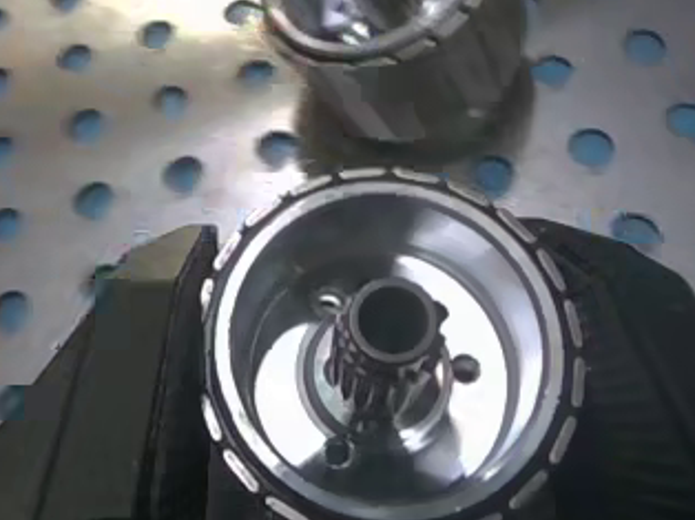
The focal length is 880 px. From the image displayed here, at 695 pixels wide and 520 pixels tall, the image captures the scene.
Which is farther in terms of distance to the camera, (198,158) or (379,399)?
(198,158)

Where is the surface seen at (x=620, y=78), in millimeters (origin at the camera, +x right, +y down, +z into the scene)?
(42, -28, 135)

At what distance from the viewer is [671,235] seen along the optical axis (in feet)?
0.403

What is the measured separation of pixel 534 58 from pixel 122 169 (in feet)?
0.225

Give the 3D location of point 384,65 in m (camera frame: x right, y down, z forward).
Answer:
(0.005, -0.026, 0.116)

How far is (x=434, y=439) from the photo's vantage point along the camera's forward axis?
0.290 ft

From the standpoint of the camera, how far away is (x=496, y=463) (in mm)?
83

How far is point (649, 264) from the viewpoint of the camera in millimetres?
91

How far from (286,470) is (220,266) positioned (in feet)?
0.075

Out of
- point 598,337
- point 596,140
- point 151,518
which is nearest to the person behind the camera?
point 151,518

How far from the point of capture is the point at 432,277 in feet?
0.317

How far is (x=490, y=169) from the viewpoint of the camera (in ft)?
0.432

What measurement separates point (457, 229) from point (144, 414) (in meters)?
0.039

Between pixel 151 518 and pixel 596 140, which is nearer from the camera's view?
pixel 151 518

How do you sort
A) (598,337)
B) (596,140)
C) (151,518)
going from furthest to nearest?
(596,140) → (598,337) → (151,518)

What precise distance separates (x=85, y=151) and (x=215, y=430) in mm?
73

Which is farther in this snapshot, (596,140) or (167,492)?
(596,140)

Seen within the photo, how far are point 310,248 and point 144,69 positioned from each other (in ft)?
0.224

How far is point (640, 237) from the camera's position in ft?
0.410

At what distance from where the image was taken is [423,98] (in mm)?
124

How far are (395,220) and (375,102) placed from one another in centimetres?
3.4

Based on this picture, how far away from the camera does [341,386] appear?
0.298 ft

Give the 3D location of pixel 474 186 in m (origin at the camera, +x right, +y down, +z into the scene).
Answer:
(0.019, -0.011, 0.130)
